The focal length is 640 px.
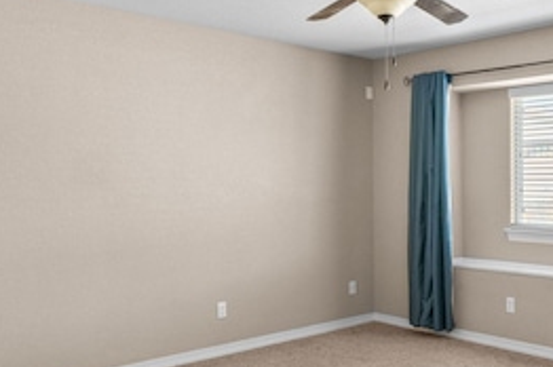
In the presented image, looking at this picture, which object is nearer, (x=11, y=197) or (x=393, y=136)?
(x=11, y=197)

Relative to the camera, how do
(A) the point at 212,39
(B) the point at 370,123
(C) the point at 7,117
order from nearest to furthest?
1. (C) the point at 7,117
2. (A) the point at 212,39
3. (B) the point at 370,123

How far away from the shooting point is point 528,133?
5.02 m

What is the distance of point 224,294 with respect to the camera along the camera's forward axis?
17.2ft

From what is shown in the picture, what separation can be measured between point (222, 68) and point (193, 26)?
1.22 ft

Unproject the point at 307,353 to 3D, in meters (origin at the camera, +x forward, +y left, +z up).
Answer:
(5.06, -0.26, -1.32)

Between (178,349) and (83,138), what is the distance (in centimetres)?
165

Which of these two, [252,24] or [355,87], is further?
[355,87]

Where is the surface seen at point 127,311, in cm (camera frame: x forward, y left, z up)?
(482, 98, -89)

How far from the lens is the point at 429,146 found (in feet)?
17.5

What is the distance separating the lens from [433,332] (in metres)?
5.41

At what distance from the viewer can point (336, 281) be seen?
5871 mm

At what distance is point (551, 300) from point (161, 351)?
2.89m

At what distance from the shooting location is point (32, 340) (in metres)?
4.45

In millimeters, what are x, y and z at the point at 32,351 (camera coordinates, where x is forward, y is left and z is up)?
(4454, 1452, -1048)

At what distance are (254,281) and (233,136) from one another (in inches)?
46.6

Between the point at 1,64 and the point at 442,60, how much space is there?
3.21 metres

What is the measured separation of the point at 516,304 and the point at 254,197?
2279mm

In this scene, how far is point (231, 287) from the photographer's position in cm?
526

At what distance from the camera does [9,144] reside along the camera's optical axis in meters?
4.39

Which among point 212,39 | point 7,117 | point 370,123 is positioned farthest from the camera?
point 370,123

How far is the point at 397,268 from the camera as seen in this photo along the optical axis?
5.87m
